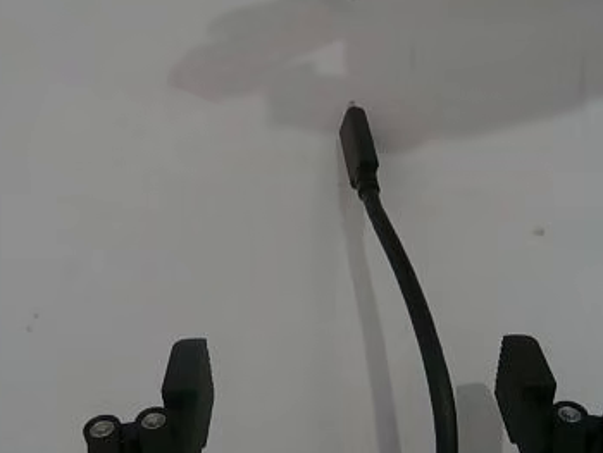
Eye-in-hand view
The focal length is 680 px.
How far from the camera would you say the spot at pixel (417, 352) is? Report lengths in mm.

I'd say 210mm.

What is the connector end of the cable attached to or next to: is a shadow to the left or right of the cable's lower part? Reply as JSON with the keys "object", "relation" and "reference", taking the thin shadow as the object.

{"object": "thin shadow", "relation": "left of", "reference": "cable"}

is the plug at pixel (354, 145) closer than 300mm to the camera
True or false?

True

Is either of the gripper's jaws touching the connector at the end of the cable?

No, neither is.

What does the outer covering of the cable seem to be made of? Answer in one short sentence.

It seems to be made of black rubber or plastic.

